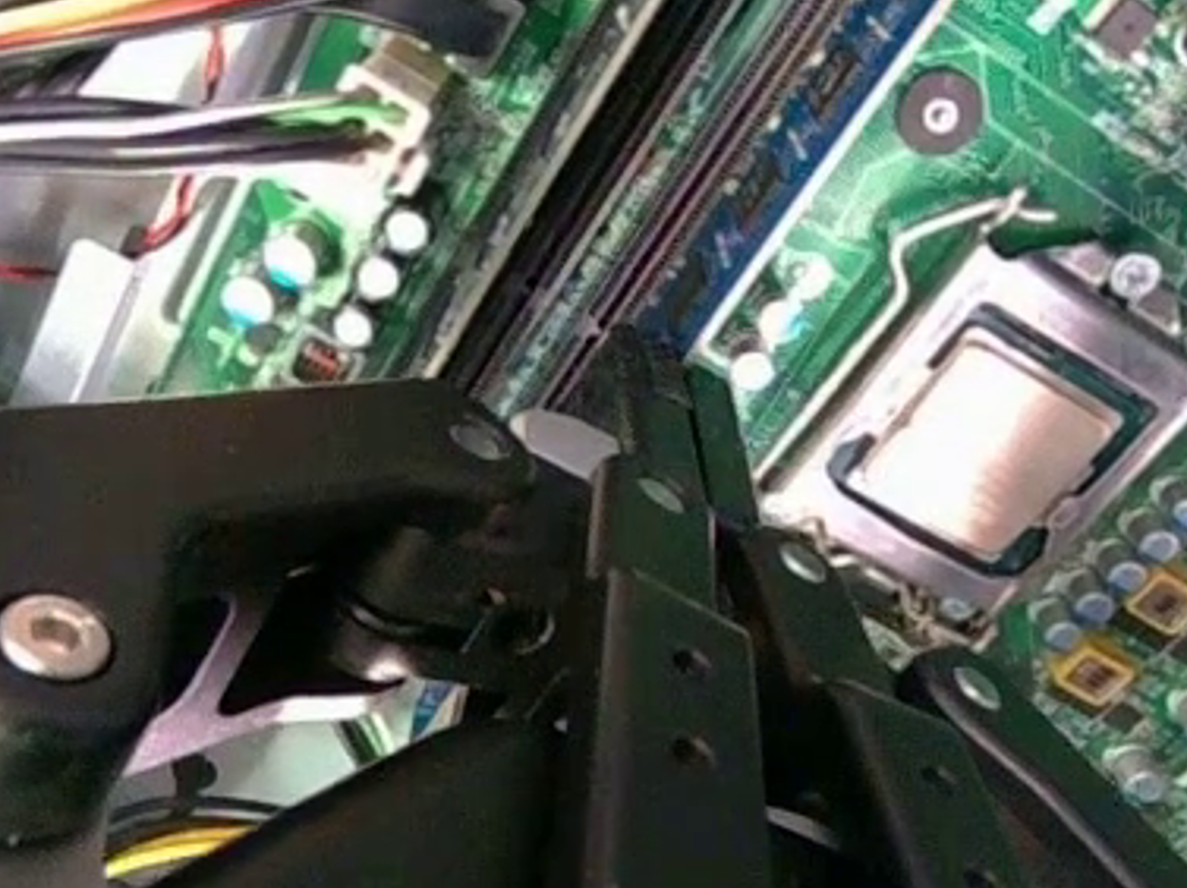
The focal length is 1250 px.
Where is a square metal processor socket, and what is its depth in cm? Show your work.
Pixel: (996, 439)
Endpoints: (931, 534), (1041, 369)
Apparent span = √((1041 - 931)² + (534 - 369)²) = 198 px
Actual span ≈ 3.2 cm
Depth = focal length · actual span / apparent span = 1250 · 3.2 / 198 = 20.2 cm
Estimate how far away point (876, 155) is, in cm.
17.9
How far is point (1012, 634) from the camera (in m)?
0.218
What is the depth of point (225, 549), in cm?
9.4
